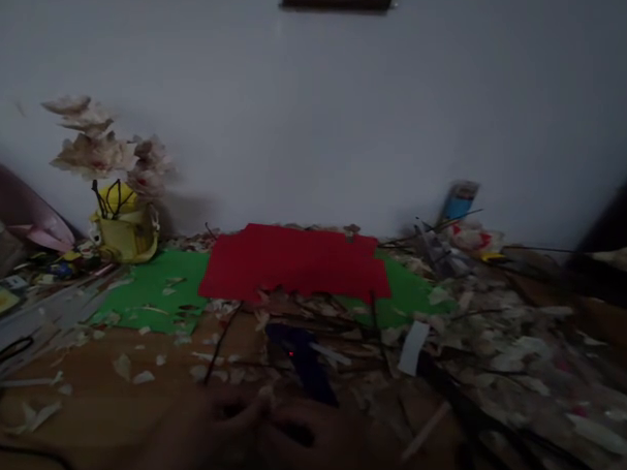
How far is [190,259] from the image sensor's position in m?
0.569

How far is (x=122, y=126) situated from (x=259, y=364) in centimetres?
55.5

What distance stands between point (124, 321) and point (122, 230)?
7.66 inches

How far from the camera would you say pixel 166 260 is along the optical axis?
0.560 metres

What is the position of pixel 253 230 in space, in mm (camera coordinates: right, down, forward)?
(-116, -10, 603)

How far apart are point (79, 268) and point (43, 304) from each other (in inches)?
3.58

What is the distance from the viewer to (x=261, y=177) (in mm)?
638

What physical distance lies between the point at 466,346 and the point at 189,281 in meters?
0.400

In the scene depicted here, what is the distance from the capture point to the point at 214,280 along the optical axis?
20.10 inches

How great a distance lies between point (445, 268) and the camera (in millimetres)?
675

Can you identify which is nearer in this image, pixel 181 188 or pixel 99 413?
pixel 99 413

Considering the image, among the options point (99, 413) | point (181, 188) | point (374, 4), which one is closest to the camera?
point (99, 413)

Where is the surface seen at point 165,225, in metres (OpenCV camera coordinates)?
(-0.305, -0.024, 0.618)

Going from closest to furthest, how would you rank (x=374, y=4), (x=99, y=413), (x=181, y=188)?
(x=99, y=413) → (x=374, y=4) → (x=181, y=188)

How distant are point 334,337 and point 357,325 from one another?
41 millimetres

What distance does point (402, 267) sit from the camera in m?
0.638

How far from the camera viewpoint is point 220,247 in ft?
1.838

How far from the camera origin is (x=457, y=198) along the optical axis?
2.263 ft

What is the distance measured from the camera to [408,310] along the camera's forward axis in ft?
1.728

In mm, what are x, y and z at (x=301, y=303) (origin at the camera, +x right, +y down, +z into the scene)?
(-25, 138, 522)

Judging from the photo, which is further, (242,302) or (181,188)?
(181,188)

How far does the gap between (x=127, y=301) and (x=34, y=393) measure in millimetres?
170
